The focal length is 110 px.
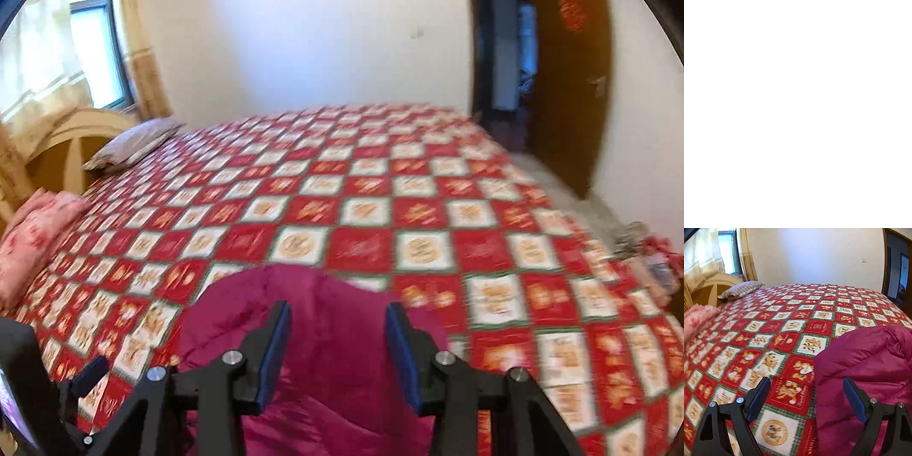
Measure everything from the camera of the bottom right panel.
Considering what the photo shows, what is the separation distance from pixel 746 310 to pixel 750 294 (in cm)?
68.3

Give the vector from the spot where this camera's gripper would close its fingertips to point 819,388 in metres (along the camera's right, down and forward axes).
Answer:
(0.022, 0.025, 0.018)

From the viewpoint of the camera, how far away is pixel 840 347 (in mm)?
153

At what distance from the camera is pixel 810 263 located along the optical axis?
165.2cm

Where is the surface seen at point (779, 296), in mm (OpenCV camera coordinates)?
(-152, -367, 798)

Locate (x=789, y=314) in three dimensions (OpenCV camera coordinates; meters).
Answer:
(-0.038, -0.127, 0.495)

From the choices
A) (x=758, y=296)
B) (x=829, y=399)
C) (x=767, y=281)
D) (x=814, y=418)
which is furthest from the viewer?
(x=767, y=281)

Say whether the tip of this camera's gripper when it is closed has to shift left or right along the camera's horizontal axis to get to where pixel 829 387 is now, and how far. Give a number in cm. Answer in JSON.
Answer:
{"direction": "right", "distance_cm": 3.2}

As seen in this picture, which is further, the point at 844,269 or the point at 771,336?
the point at 844,269

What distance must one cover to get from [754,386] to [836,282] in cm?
214.4

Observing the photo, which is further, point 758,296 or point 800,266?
point 800,266

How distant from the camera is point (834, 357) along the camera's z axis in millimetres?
150

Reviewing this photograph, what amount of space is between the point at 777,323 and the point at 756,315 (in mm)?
180

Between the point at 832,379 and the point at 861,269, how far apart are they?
2.23m

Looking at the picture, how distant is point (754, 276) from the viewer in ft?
5.05

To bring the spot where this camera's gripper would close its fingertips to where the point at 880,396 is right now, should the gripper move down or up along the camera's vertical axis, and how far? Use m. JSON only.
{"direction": "down", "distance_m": 0.021}

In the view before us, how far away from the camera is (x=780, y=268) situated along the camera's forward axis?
1.82 metres

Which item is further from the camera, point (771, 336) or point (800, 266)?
point (800, 266)

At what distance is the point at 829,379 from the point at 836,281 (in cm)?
213.1

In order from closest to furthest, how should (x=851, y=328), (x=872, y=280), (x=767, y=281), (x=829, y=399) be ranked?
(x=829, y=399), (x=851, y=328), (x=872, y=280), (x=767, y=281)

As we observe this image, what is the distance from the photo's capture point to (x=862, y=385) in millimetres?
107

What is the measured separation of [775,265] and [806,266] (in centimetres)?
63.9

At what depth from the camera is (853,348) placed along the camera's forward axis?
0.440ft

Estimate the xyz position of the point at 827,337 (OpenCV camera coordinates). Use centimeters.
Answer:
(9.3, -1.7, 33.7)

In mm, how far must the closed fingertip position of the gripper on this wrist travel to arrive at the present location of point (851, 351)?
70

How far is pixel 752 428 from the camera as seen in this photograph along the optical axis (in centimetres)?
14.8

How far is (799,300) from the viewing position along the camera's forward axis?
64.3cm
